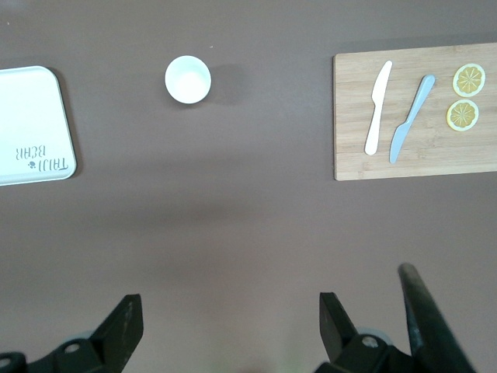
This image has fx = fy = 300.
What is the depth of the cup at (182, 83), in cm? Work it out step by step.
Real size ≈ 7.9 cm
Opposite edges: (171, 95), (204, 63)
Size in pixels = √((204 − 171)² + (95 − 63)²) = 46 px
Depth = focal length × real size / size in pixels = 300 × 7.9 / 46 = 51.5 cm
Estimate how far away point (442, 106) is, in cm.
56.5
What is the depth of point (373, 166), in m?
0.591
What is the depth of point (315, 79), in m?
0.572
